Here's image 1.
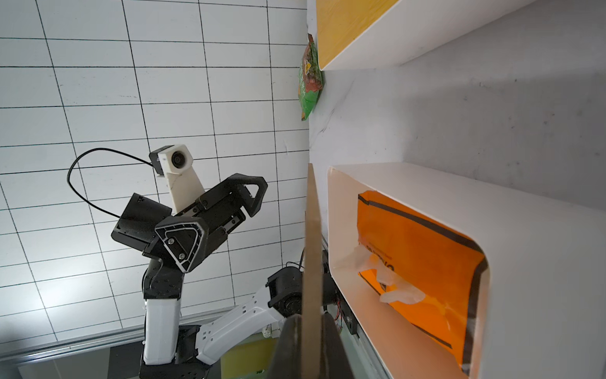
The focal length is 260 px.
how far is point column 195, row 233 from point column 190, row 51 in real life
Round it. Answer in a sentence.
The distance is about 57 cm.

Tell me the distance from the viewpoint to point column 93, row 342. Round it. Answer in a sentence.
That's 81 cm.

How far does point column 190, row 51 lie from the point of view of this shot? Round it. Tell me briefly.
Close to 67 cm.

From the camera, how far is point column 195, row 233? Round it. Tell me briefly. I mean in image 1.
About 28 cm.

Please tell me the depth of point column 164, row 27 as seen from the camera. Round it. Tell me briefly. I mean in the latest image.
Estimated at 64 cm.

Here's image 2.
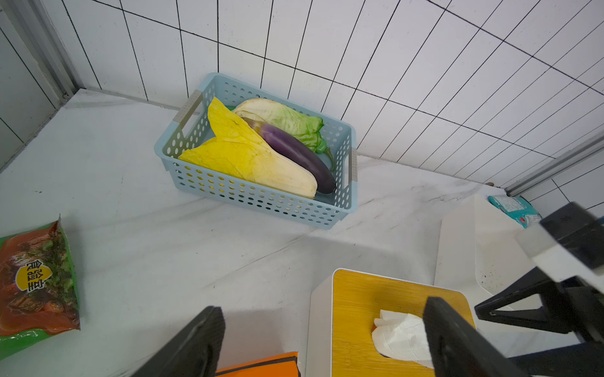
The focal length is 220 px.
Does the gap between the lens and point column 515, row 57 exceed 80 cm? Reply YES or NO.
NO

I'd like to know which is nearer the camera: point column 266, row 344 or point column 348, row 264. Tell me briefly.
Point column 266, row 344, by the look of it.

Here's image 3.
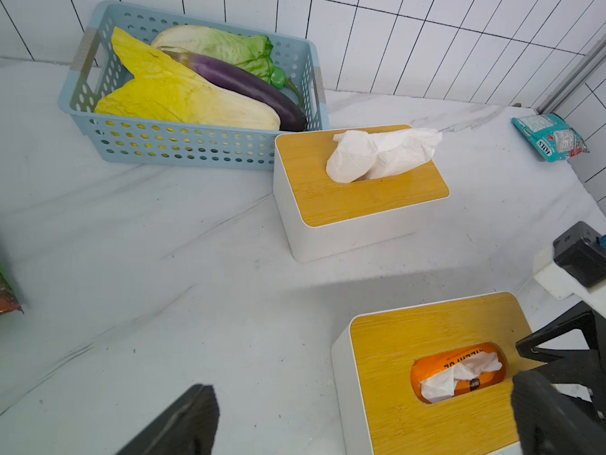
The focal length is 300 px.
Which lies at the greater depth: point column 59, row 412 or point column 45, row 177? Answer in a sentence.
The more distant is point column 45, row 177.

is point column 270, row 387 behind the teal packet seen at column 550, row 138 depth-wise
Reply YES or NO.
NO

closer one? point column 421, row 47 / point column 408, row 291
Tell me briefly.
Should be point column 408, row 291.

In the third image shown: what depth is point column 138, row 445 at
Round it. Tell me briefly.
Looks like 8 cm.

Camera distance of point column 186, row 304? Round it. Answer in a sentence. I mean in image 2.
It's about 28 cm away.

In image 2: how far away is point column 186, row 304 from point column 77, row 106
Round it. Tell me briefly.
Approximately 37 cm.

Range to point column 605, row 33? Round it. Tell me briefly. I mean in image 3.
Around 58 cm.

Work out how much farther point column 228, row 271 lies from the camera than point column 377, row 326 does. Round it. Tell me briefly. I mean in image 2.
Close to 7 cm.

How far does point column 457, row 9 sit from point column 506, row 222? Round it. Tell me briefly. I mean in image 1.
Looks like 13 cm.

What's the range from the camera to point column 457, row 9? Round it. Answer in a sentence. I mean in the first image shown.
Point column 457, row 9 sits about 16 cm away.

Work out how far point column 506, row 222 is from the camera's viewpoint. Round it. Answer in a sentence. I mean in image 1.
That's 12 cm.

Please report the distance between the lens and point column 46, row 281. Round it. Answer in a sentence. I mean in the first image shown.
The depth is 74 cm.

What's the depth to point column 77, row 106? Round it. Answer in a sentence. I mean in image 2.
Its depth is about 38 cm.

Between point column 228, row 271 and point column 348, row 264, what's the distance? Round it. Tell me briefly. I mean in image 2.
Best guess: 19 cm.

